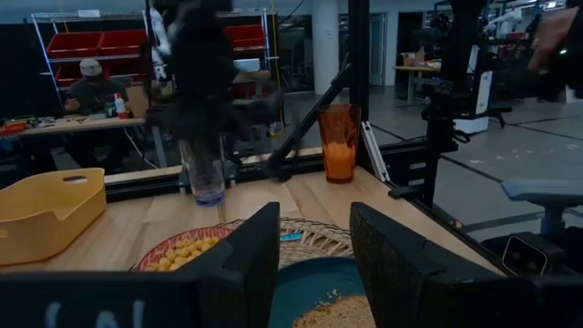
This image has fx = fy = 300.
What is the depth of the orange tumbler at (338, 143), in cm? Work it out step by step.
True size ≈ 7.2 cm
Edge pixels: (322, 143), (357, 143)
Apparent size = 357 - 322 = 35 px
Depth = focal length × true size / apparent size = 300 × 7.2 / 35 = 61.7 cm
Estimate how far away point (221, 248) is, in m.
0.07
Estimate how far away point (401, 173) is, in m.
0.75
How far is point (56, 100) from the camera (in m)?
3.37
